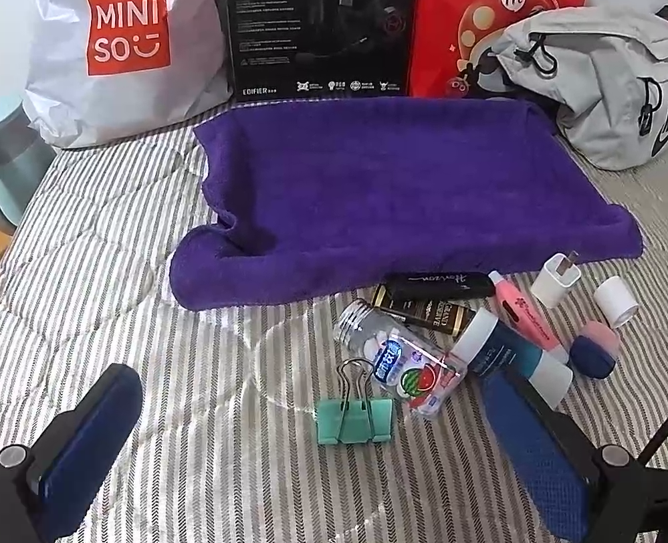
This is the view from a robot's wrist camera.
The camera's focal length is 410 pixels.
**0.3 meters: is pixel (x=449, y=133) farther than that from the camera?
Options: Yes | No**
Yes

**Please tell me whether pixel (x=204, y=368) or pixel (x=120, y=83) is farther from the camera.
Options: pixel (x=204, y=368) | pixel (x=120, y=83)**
pixel (x=120, y=83)

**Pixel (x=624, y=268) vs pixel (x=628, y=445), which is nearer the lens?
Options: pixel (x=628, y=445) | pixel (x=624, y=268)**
pixel (x=628, y=445)

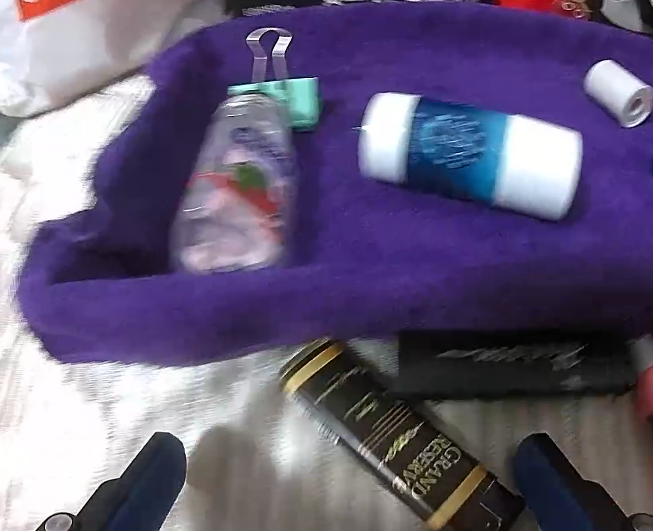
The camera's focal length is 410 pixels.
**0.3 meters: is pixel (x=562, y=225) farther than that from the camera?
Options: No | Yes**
No

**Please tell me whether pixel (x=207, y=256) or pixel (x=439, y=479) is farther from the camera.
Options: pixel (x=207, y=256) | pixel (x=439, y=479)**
pixel (x=207, y=256)

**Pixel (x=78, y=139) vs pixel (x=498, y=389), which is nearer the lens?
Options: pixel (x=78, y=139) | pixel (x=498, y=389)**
pixel (x=498, y=389)

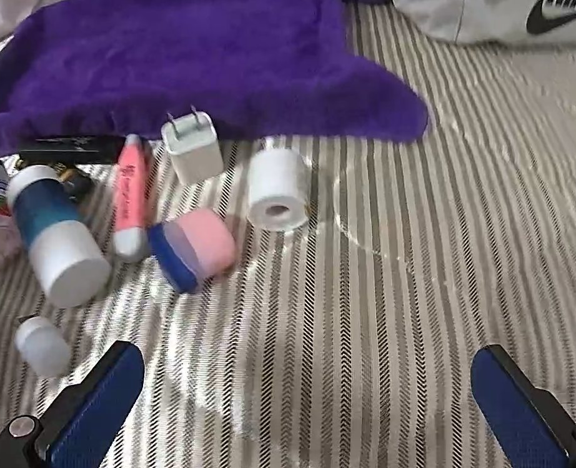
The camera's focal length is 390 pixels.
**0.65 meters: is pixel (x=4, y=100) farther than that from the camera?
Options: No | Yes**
No

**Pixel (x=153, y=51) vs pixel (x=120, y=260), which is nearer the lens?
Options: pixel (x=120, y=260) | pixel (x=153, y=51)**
pixel (x=120, y=260)

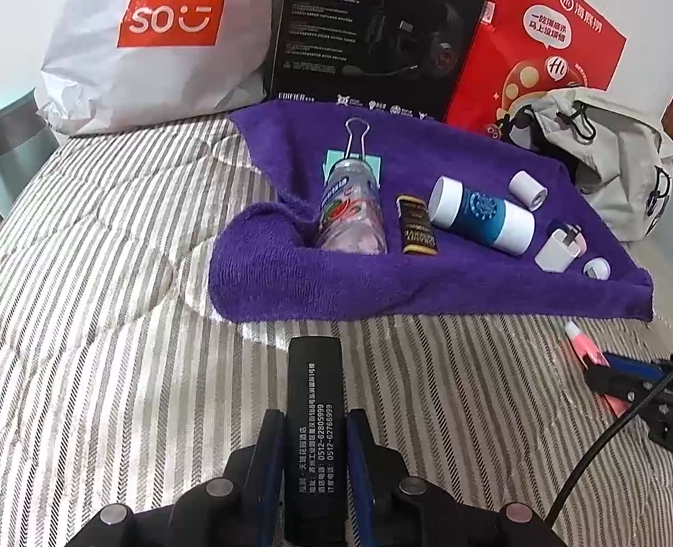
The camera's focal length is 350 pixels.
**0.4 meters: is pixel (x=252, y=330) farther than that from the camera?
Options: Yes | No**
No

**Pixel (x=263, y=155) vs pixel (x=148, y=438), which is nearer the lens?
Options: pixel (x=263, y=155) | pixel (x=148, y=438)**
pixel (x=148, y=438)

